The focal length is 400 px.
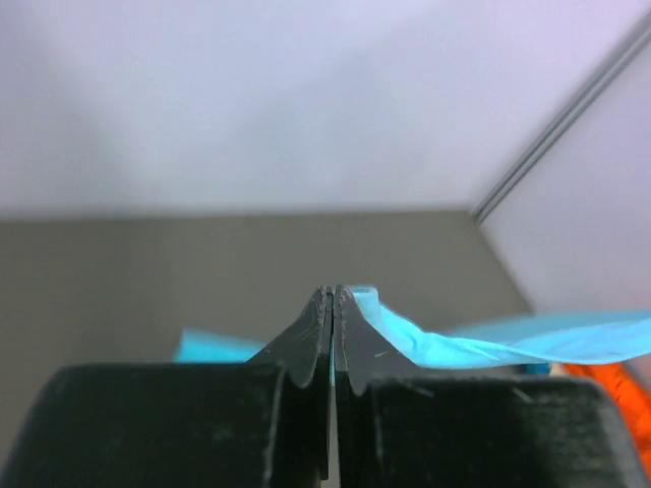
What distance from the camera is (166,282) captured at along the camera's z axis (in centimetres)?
65.9

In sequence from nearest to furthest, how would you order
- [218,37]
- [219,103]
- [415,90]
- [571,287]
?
[218,37]
[219,103]
[415,90]
[571,287]

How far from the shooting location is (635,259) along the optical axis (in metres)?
0.798

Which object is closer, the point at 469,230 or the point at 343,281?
the point at 343,281

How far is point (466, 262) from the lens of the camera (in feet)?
3.057

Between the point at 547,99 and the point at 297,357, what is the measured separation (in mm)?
962

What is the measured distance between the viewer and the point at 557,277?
949mm

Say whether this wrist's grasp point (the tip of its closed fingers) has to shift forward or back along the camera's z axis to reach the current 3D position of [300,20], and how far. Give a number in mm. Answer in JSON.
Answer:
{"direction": "forward", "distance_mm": 406}

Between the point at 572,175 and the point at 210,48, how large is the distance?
2.670ft

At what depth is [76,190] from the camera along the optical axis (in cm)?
69.1

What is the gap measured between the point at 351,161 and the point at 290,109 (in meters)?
0.201

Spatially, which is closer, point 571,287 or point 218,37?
point 218,37

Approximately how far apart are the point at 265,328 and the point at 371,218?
37.8 centimetres

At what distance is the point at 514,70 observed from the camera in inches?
29.59

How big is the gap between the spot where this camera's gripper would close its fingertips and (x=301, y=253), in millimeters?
640

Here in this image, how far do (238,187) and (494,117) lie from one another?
0.564 m

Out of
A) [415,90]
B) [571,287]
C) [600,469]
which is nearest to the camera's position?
[600,469]

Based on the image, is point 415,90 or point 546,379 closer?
point 546,379

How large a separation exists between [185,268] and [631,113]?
3.001ft

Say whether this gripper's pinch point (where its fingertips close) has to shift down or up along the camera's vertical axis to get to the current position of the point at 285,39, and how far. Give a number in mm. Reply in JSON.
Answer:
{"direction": "up", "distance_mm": 317}

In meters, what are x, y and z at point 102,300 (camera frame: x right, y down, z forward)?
(-0.352, 0.086, 0.606)

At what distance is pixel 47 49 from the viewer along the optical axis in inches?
19.48

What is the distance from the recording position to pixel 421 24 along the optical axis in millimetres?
615

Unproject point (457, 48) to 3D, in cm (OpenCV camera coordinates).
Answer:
(21.5, -33.4, 67.0)

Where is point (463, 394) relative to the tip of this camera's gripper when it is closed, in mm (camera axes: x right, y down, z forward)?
(10, -7, -117)

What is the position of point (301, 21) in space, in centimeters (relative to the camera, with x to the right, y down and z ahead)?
(-4.1, -31.5, 55.7)

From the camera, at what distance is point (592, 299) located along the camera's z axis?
2.878ft
